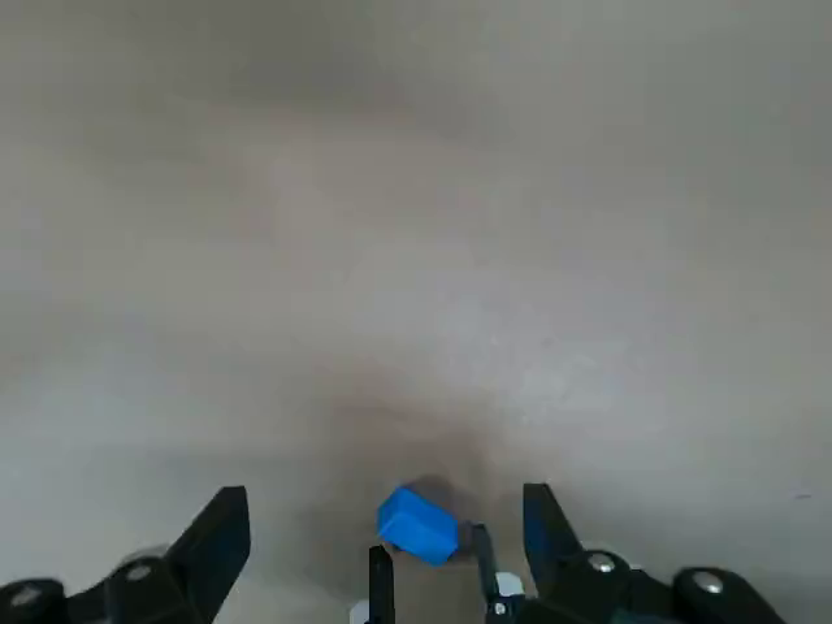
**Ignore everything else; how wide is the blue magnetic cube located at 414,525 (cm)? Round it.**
about 3 centimetres

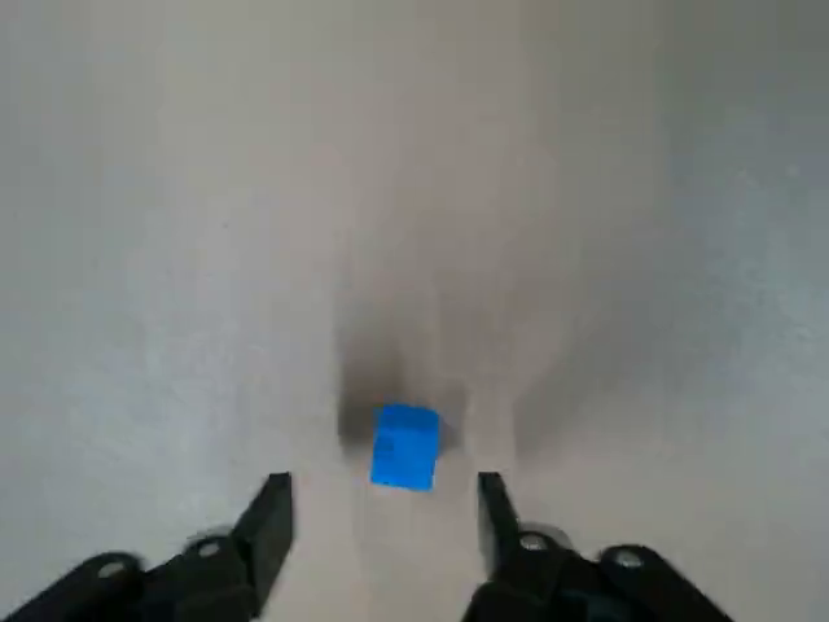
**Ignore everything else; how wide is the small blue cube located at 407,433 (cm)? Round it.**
about 2 centimetres

